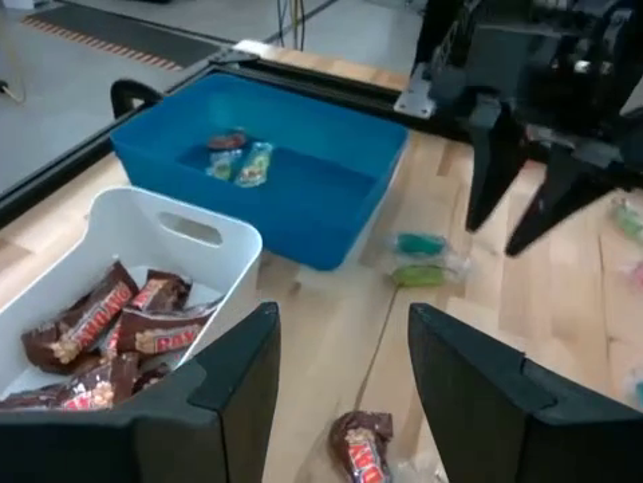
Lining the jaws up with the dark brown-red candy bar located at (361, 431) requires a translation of 2 cm right and 15 cm down.
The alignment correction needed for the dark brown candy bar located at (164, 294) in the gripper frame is 12 cm left and 9 cm down.
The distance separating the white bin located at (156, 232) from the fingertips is 27 cm.
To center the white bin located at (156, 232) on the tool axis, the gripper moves 13 cm left and 5 cm down.
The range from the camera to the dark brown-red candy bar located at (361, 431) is 27 cm.
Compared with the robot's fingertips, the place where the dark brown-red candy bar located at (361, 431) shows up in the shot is lower.
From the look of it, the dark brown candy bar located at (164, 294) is 33 cm from the camera.
